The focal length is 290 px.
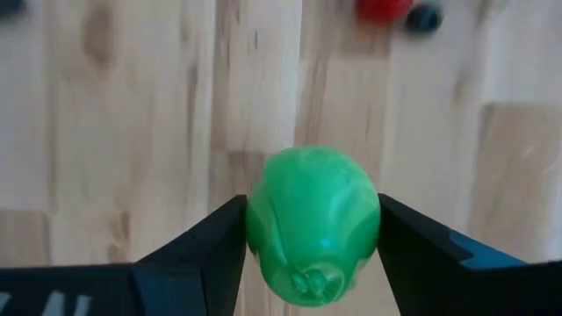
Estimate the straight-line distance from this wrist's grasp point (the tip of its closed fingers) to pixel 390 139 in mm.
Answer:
58

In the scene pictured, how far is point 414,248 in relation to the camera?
0.246ft

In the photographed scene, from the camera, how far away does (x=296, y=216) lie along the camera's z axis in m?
0.082

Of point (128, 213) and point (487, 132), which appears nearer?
point (487, 132)

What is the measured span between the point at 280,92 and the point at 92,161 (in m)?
0.110

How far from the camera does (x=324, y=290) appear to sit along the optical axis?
3.08 inches

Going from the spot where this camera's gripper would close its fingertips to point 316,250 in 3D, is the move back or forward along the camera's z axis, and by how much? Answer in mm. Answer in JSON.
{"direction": "back", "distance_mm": 31}

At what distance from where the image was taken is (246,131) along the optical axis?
5.74 inches

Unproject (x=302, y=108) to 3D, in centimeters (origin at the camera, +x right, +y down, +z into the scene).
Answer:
(0.8, -2.5, 14.2)

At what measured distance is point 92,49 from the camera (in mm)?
151

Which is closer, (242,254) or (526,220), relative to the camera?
(242,254)

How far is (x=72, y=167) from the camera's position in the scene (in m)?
0.157

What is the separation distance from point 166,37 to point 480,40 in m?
0.155

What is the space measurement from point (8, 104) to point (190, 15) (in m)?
0.116

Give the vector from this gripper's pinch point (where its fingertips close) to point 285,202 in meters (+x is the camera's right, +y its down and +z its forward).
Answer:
(-0.011, -0.006, -0.025)

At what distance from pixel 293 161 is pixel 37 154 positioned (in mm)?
157

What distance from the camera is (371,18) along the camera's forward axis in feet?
0.438

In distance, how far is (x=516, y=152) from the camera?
0.134 metres

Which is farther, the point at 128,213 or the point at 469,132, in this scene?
the point at 128,213

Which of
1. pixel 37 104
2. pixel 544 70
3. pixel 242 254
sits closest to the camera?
pixel 242 254

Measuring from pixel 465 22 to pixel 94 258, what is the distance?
230 mm

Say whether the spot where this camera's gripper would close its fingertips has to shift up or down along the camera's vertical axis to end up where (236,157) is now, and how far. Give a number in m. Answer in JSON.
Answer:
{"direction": "up", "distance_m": 0.019}

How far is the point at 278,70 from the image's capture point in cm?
14.2

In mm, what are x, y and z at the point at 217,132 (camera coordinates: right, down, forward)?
(-35, -14, 147)

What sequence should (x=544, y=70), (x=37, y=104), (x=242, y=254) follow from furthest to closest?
(x=37, y=104)
(x=544, y=70)
(x=242, y=254)

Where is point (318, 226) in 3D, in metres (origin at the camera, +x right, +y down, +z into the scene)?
(0.009, 0.019, 0.080)

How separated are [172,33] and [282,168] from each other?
103mm
